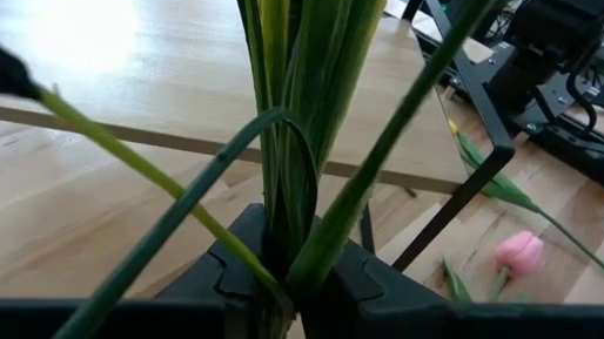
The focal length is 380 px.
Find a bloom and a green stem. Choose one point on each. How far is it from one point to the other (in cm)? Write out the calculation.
Bloom: at (519, 250), depth: about 34.0 cm
Green stem: at (504, 275), depth: about 34.3 cm
Gap in the image plane: about 2.6 cm
Depth gap = 34.3 - 34.0 = 0.3 cm
Distance = sqrt(gap in the image plane^2 + depth gap^2) = sqrt(2.6^2 + 0.3^2) = 2.6 cm
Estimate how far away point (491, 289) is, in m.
0.339
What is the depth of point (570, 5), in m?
0.408
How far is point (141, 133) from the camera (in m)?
0.210
